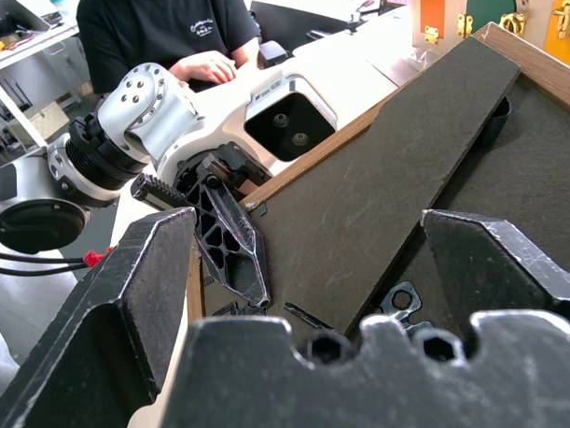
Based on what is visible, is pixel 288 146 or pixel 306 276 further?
pixel 288 146

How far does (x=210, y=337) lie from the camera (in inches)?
2.00

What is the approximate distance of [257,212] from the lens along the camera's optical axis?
18.7 centimetres

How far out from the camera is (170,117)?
0.239m

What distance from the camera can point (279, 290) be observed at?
5.94 inches

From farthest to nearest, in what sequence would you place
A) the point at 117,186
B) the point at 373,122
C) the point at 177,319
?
the point at 117,186 > the point at 373,122 > the point at 177,319

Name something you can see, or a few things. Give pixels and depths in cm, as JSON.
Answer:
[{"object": "fold-out stand", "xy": [392, 176], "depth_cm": 14.6}, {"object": "black shirt", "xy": [168, 26], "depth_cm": 94.0}]

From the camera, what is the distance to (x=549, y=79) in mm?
135

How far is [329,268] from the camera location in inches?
5.58

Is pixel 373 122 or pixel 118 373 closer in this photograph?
pixel 118 373

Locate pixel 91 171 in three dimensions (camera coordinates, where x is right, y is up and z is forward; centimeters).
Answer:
(-14.4, 3.2, 27.3)

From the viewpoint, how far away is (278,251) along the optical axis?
16.4cm

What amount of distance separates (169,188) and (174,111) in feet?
0.262

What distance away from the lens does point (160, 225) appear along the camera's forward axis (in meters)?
0.081

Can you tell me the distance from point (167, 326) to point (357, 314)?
7.1 centimetres

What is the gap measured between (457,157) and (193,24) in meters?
0.992

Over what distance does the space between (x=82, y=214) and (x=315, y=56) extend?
0.473 m

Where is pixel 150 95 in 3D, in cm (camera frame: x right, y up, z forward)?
(-9.0, 7.9, 24.4)
